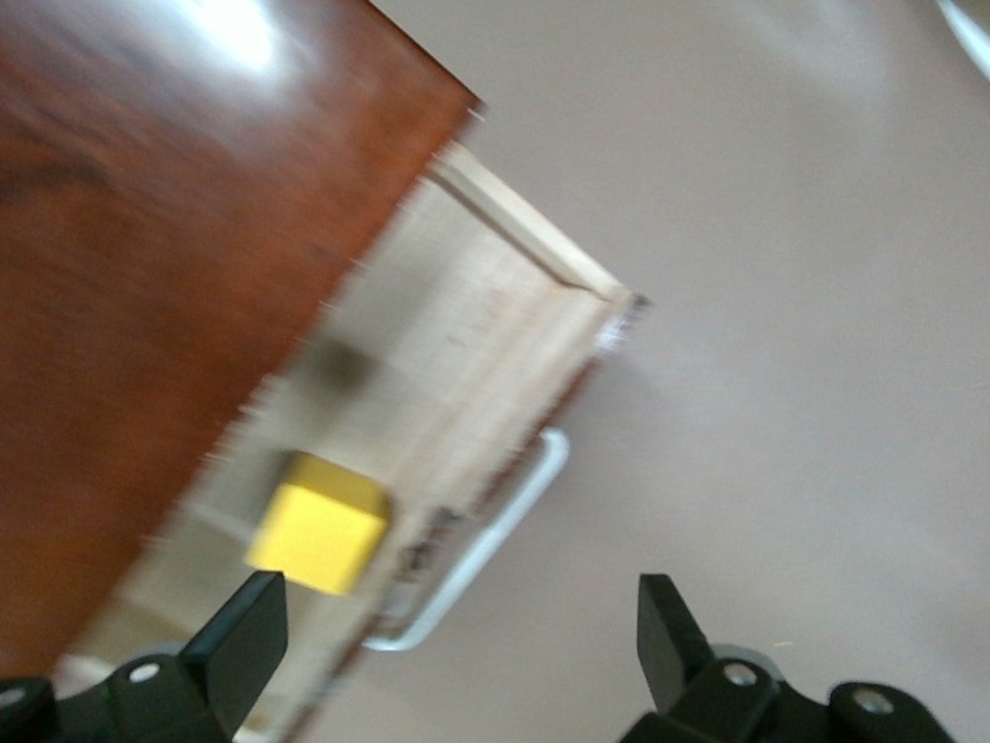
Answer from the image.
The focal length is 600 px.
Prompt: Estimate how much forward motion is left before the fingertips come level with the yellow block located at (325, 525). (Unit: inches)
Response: About 5.4 inches.

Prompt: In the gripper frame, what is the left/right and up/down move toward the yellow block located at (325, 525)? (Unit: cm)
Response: Left 7.8 centimeters; down 2.4 centimeters.

